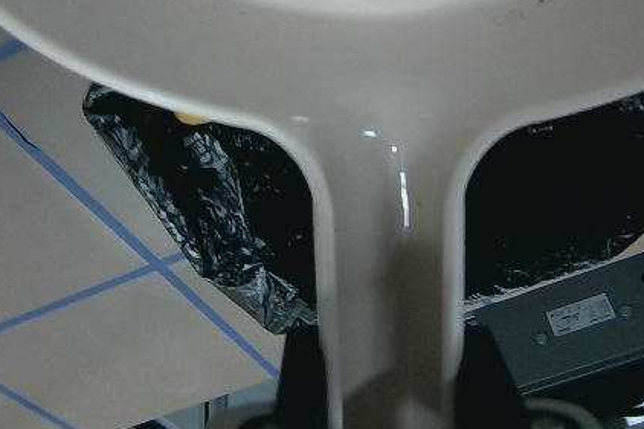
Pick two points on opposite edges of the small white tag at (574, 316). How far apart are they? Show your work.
Real size ~ 13.1 cm
Endpoints: (551, 325), (609, 305)
Size in pixels = sqrt((609 - 551)**2 + (325 - 305)**2) = 61 px
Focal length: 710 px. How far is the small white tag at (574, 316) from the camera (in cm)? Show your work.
Distance from the camera = focal length * real size / size in pixels = 710 * 13.1 / 61 = 152.5 cm
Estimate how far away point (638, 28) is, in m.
0.15
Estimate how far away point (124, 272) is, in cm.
61.3
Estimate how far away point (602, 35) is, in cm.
15.7
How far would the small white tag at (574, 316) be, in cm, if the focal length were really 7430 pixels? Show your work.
Distance from the camera = focal length * real size / size in pixels = 7430 * 13.1 / 61 = 1595.6 cm
